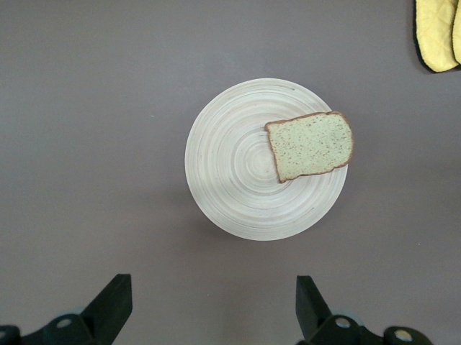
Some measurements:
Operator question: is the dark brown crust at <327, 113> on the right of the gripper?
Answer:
Yes
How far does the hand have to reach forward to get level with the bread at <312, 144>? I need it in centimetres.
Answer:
The bread at <312, 144> is 33.8 cm ahead.
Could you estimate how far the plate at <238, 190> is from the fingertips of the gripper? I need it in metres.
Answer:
The gap is 0.379 m.
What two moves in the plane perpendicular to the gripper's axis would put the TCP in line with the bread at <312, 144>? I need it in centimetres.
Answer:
It's 15.1 cm to the right and 8.9 cm up.
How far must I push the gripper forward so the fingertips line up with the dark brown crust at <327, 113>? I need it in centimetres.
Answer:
That'd be 32.3 cm.
